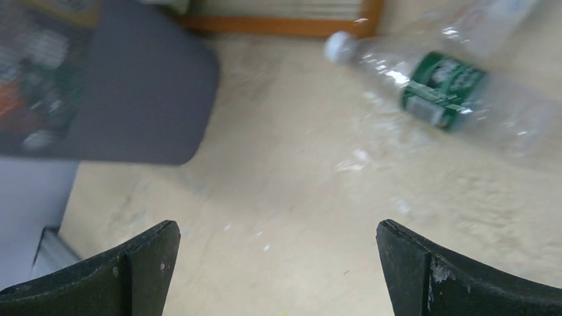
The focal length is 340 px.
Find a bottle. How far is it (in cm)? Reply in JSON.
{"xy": [462, 98], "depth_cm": 28.8}
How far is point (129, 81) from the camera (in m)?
0.380
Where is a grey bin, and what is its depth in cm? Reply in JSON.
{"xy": [137, 122], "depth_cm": 41.1}
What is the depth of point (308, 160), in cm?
42.7
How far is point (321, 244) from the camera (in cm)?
41.3
